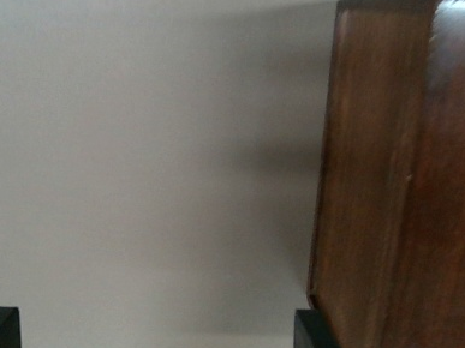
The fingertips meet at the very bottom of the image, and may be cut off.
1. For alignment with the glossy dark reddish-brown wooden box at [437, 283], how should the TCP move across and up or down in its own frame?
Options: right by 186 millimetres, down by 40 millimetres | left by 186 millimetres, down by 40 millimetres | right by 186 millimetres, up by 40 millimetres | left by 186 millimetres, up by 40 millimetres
right by 186 millimetres, down by 40 millimetres
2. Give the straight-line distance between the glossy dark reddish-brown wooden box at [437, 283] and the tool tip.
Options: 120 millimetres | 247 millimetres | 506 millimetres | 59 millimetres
247 millimetres
